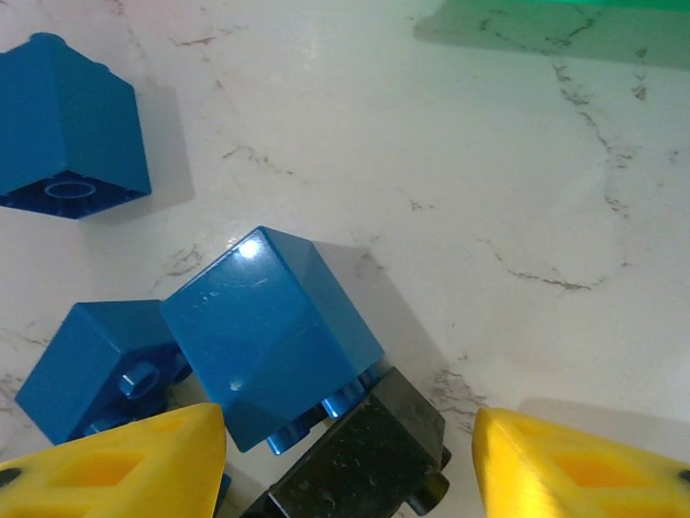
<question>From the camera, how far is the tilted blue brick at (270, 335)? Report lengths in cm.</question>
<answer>9.1</answer>
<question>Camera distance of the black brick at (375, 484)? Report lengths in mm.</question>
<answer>83</answer>
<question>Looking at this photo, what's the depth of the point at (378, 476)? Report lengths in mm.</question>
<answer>83</answer>
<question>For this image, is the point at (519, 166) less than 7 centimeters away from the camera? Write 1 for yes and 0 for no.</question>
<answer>0</answer>
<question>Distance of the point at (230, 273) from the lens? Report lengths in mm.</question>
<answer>95</answer>
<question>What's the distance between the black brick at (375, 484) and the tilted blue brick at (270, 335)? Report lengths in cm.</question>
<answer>3.6</answer>
